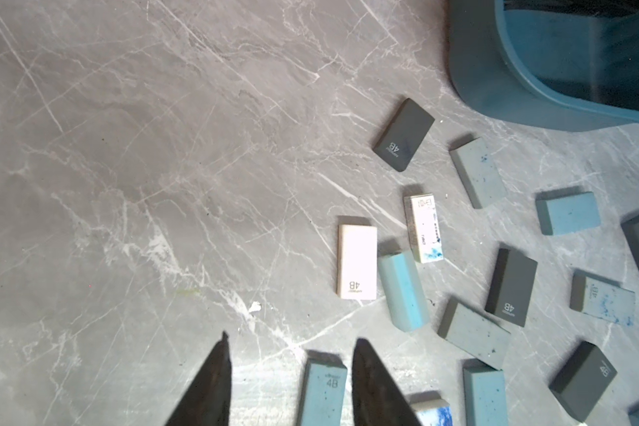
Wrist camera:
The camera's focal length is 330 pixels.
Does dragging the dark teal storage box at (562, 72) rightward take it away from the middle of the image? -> yes
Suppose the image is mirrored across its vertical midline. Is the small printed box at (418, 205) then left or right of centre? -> left
